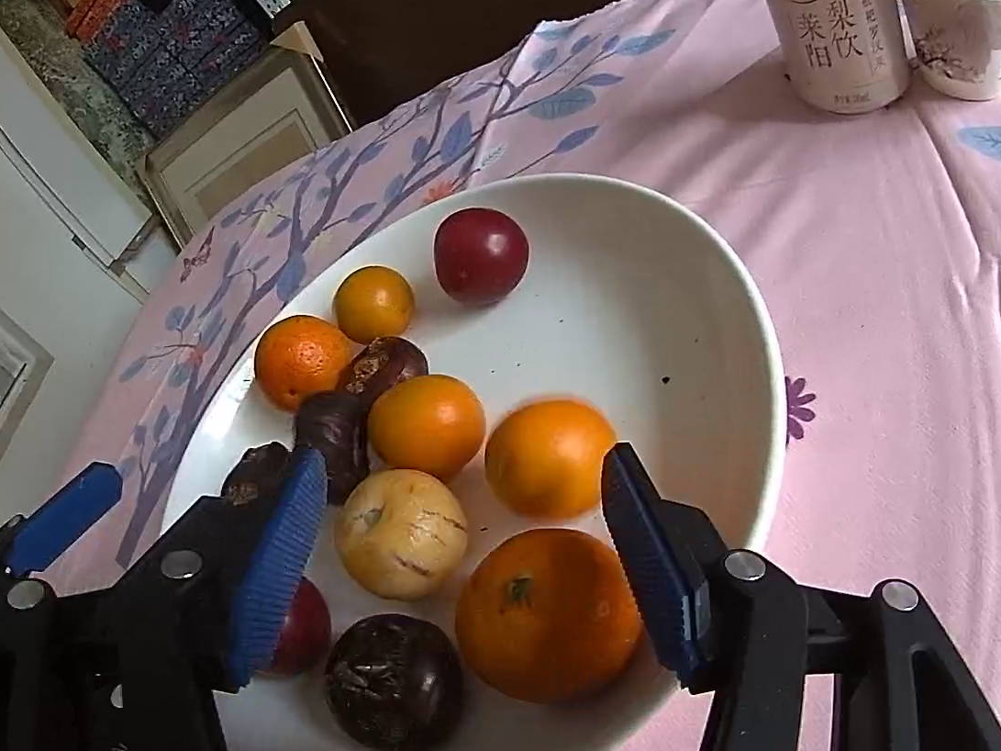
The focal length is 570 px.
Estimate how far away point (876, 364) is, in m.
0.138
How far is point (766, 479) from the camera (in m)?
0.108
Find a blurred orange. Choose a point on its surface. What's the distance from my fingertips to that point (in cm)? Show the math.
Where the fingertips would meet: at (469, 467), depth ≈ 12.9 cm
Blurred orange: at (549, 457), depth ≈ 15.0 cm
Forward = object depth − fingertip depth = 15.0 − 12.9 = 2.1 cm
Right of the fingertips ≈ 2.2 cm
Down from the fingertips ≈ 0.3 cm
Total distance = √(forward² + right² + down²) = √(2.1² + 2.2² + 0.3²) = 3.1 cm
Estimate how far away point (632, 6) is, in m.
0.390
